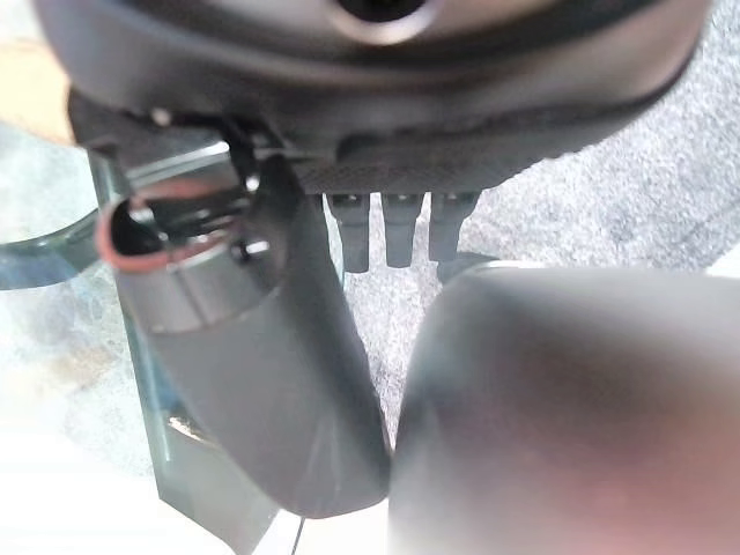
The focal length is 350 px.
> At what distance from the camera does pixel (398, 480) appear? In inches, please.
approx. 3.2 in
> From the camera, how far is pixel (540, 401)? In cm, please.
approx. 6.6 cm
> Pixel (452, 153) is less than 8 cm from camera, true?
yes
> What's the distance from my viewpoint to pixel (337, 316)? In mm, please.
approx. 70 mm
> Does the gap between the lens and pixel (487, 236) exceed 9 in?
yes
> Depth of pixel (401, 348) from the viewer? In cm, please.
approx. 64.3 cm
